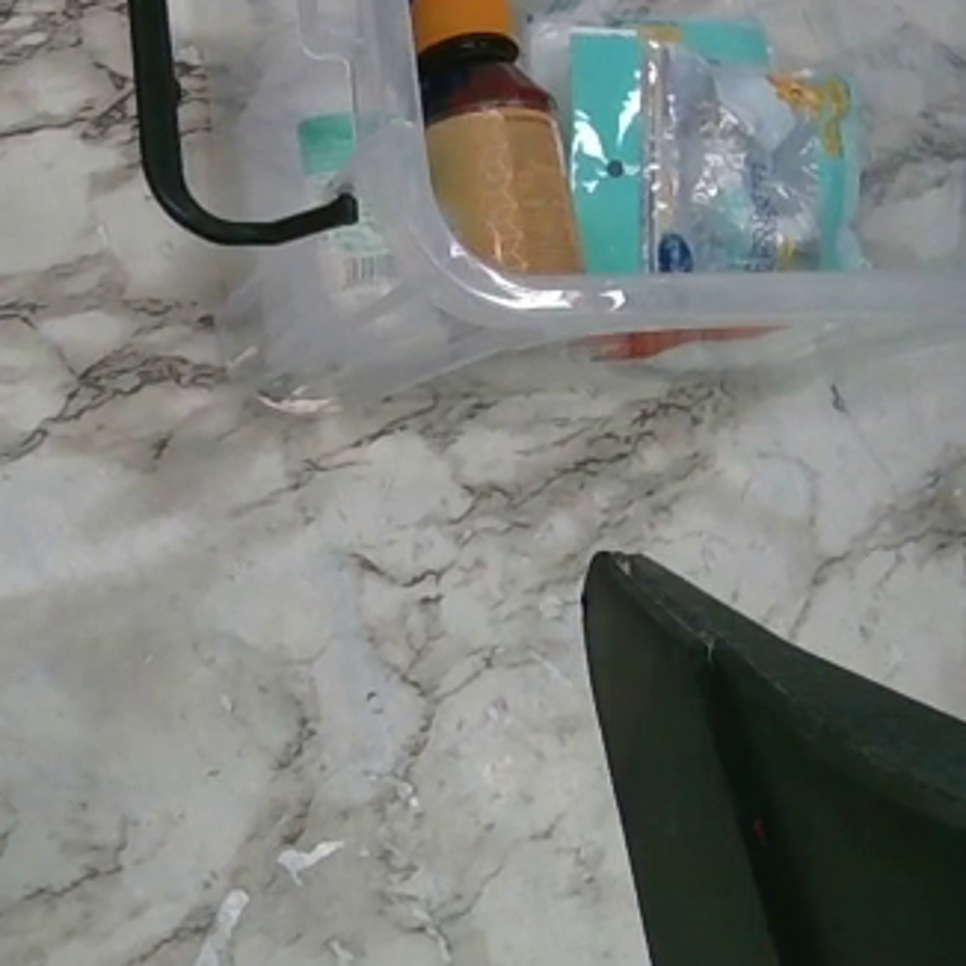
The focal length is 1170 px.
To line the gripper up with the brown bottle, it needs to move 2.2 in to the right.
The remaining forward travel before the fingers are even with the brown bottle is 6.3 in.
